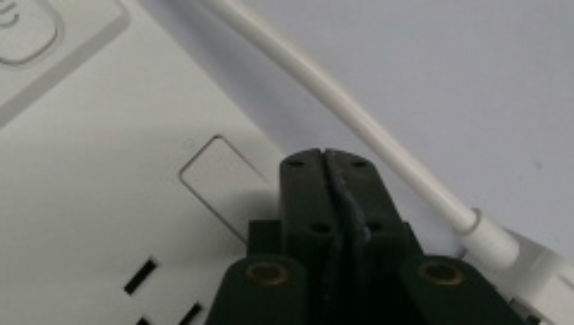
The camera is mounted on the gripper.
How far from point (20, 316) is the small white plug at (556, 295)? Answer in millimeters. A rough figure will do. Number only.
129
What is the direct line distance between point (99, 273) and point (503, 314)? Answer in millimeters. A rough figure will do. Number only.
69
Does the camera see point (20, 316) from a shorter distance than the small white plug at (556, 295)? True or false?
True.
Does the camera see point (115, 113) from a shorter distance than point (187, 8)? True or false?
True.
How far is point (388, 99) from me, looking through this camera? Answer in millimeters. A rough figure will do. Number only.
171
